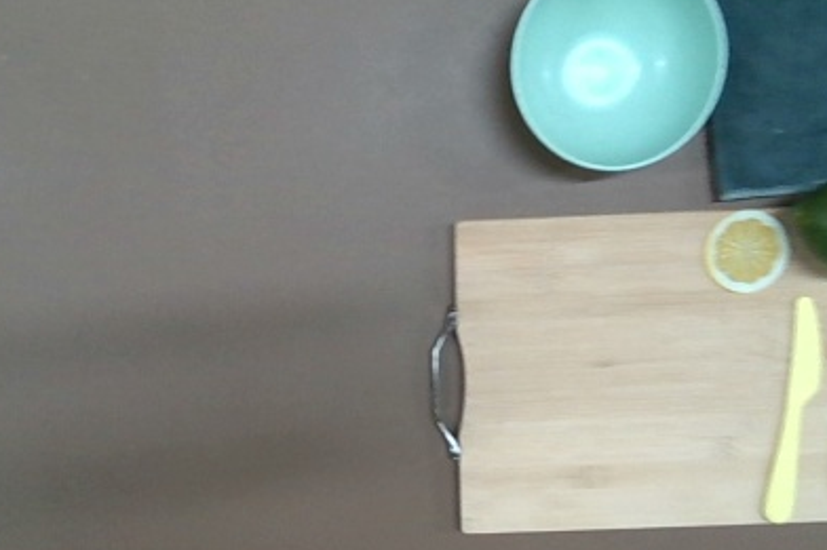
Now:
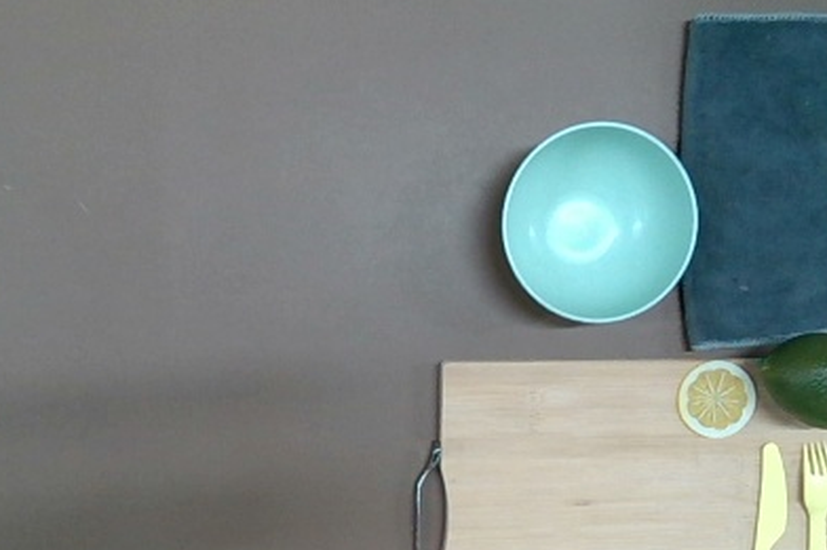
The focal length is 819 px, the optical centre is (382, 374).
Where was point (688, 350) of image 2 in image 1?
[717, 201]
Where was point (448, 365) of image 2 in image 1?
[462, 225]
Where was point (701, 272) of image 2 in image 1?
[732, 116]
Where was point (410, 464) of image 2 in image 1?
[426, 328]
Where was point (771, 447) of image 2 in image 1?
[804, 301]
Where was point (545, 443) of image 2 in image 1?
[565, 303]
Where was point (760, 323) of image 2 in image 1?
[796, 169]
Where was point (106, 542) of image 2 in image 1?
[128, 415]
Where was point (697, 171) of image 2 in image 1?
[728, 2]
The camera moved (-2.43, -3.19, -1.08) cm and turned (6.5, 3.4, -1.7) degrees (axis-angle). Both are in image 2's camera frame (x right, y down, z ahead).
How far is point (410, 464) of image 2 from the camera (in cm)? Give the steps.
Match in image 1: (426, 328)
Lens distortion: small
With the camera's turn undone = (426, 328) rotated by (-6.5, -3.4, 1.7) degrees = (377, 422)
Shift in y = 422 − 464 = -42 px
Pixels from centre = 422 − 374 = 48 px
Depth = (focal length × move down − pixels from centre × move ahead) ÷ shift = (819 × (-3.19) − 48 × (-1.08)) ÷ (-42) = (-2612.61 − (-51.84)) ÷ (-42) = -2560.77 ÷ (-42) = 61.0 cm
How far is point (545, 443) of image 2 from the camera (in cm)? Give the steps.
Match in image 1: (565, 303)
Lens distortion: small
With the camera's turn undone = (565, 303) rotated by (-6.5, -3.4, 1.7) degrees = (515, 401)
Shift in y = 401 − 443 = -42 px
Pixels from centre = 401 − 374 = 27 px
Depth = (focal length × move down − pixels from centre × move ahead) ÷ shift = (819 × (-3.19) − 27 × (-1.08)) ÷ (-42) = (-2612.61 − (-29.16)) ÷ (-42) = -2583.45 ÷ (-42) = 61.5 cm
